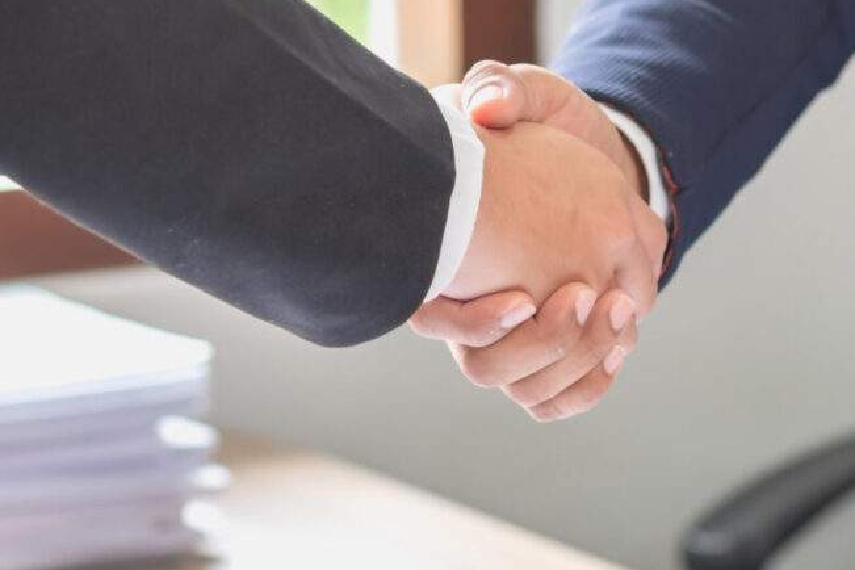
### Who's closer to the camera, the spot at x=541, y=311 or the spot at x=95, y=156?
the spot at x=95, y=156

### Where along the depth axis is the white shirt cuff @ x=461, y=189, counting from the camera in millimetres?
~1086 mm

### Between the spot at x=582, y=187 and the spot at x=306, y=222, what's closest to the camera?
the spot at x=306, y=222

